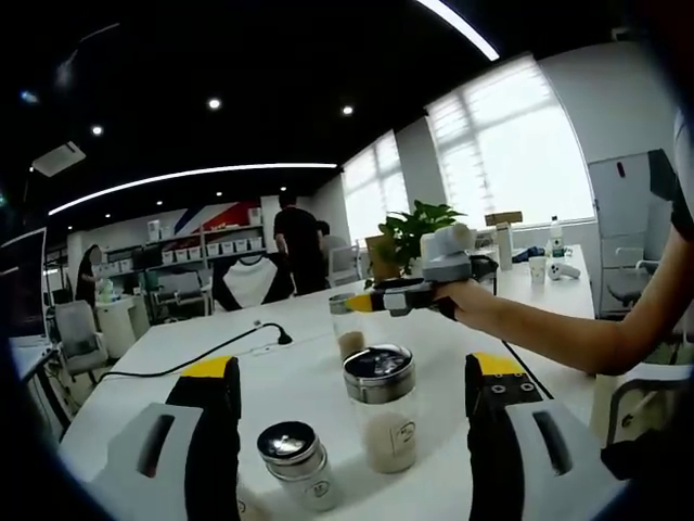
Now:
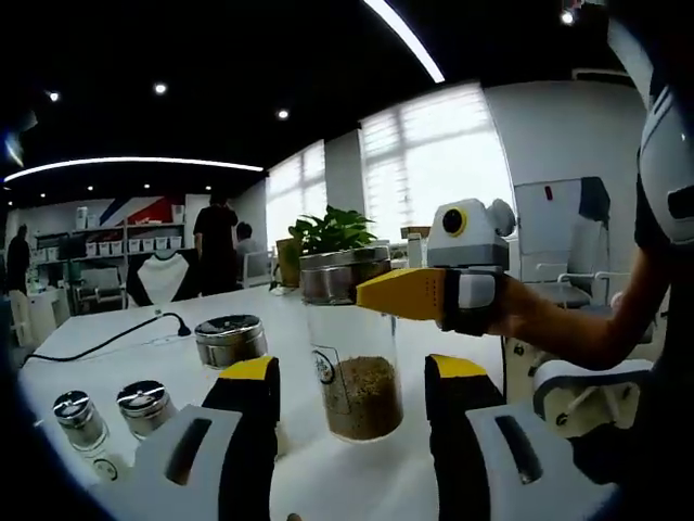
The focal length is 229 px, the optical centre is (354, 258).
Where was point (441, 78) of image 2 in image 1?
[496, 56]
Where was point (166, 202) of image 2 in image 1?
[241, 206]
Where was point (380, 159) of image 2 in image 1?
[452, 144]
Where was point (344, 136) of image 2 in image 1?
[413, 124]
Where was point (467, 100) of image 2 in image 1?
[527, 75]
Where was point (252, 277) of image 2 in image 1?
[337, 272]
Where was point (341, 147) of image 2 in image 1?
[412, 135]
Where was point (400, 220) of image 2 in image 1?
[483, 206]
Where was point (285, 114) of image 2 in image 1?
[350, 110]
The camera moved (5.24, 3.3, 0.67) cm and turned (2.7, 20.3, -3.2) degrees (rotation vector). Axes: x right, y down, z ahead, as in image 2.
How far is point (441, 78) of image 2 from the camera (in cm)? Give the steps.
Same point in image 1: (496, 56)
Lens distortion: too large to triangulate
Estimated depth ≈ 166.2 cm
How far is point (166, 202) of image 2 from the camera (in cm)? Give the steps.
Same point in image 1: (241, 206)
Lens distortion: too large to triangulate
Estimated depth ≈ 359.6 cm
